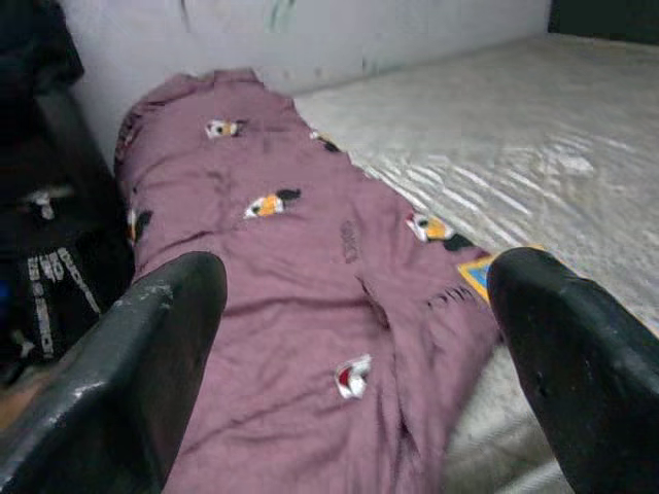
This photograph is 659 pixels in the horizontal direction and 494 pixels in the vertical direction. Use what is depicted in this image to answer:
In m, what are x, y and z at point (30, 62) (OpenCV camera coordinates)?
(-0.614, -0.373, 0.852)

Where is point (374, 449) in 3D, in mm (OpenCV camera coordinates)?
(34, 170, 352)

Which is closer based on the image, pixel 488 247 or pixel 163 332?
pixel 163 332

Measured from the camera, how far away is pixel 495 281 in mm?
96

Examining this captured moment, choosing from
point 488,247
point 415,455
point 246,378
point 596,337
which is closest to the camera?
point 596,337

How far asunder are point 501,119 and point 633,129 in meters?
0.274

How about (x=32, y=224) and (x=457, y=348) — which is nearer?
(x=457, y=348)

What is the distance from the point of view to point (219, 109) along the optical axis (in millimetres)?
1191

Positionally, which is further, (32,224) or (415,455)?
(32,224)

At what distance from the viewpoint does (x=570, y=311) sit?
7.0 centimetres

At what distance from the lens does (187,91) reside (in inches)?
48.66

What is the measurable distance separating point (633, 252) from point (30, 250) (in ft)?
3.870

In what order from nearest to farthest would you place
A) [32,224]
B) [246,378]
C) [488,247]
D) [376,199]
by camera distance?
[246,378] → [488,247] → [376,199] → [32,224]

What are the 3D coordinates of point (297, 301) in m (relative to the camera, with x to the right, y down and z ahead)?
(-0.048, 0.073, 0.562)

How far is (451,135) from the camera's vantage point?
1002 millimetres

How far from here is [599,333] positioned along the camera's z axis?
6.4 centimetres

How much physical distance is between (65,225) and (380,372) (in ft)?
3.081

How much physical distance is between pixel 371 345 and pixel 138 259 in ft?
1.614

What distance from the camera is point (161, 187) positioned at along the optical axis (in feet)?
3.018

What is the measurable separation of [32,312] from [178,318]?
3.716 ft

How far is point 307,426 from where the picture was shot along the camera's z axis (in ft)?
1.312

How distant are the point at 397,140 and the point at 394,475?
0.822m

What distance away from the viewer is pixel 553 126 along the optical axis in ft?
3.193
